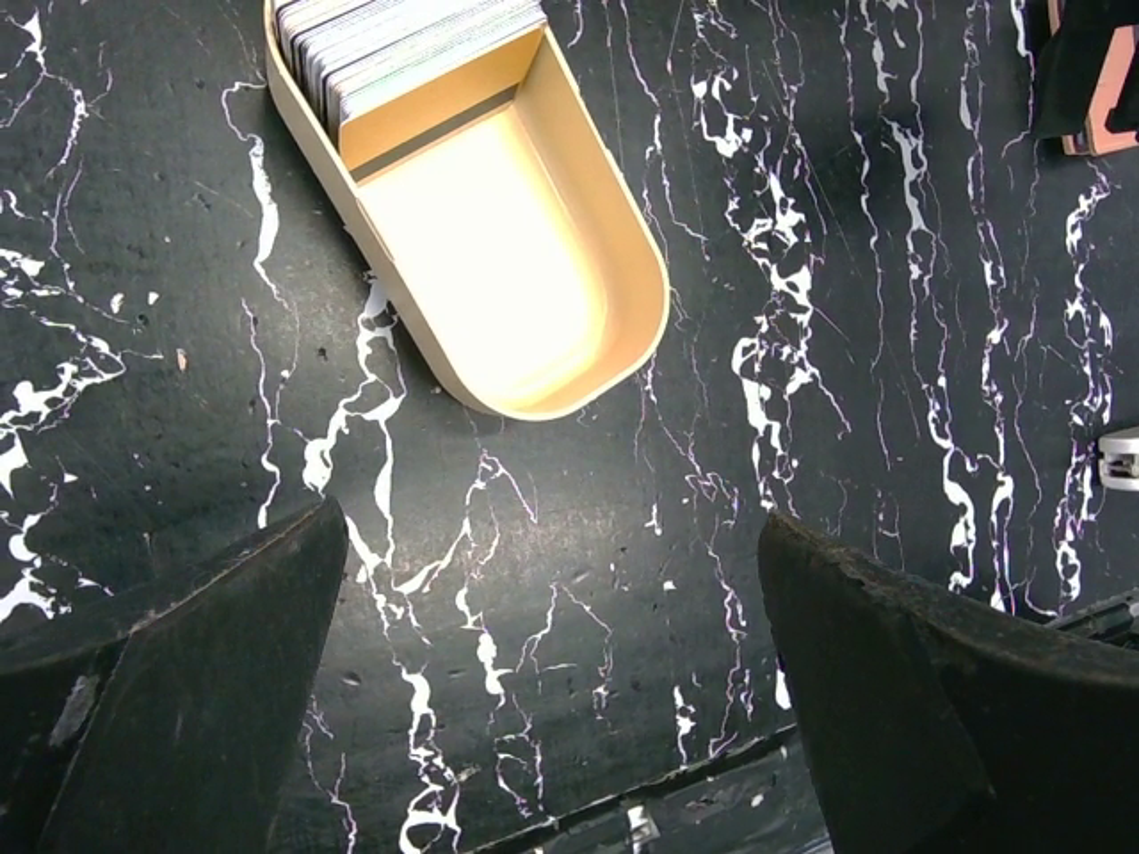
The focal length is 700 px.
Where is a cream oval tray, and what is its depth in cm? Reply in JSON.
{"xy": [481, 194], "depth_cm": 29.7}
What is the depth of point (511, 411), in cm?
26.7
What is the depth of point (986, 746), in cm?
6.9
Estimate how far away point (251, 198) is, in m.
0.268
